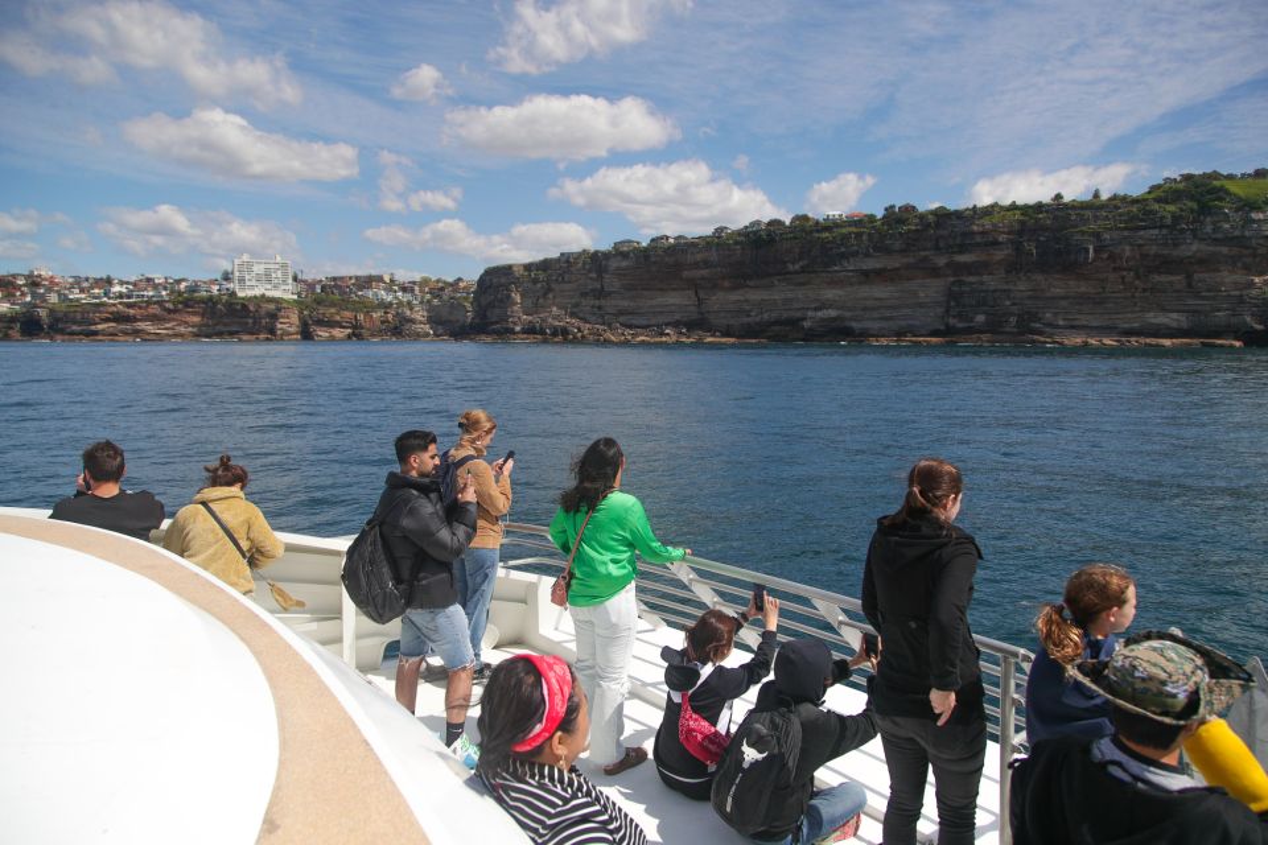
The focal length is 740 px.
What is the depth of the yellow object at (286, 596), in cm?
419.9
